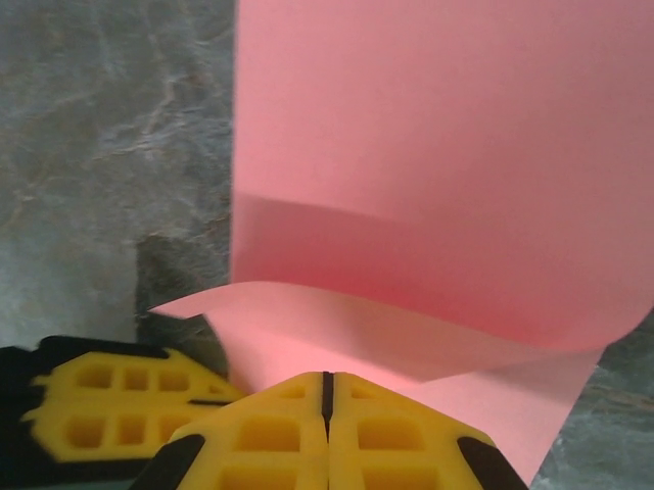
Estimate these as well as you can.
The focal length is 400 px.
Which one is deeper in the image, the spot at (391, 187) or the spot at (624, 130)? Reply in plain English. It would be the spot at (391, 187).
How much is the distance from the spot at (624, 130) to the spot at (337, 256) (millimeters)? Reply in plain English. Estimated: 66 mm.
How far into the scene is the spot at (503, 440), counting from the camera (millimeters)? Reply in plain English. The camera is 101 mm from the spot at (503, 440).
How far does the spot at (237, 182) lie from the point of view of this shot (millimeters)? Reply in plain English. It's roughly 114 mm from the lens.
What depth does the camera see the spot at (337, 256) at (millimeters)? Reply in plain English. I'd say 106 mm.
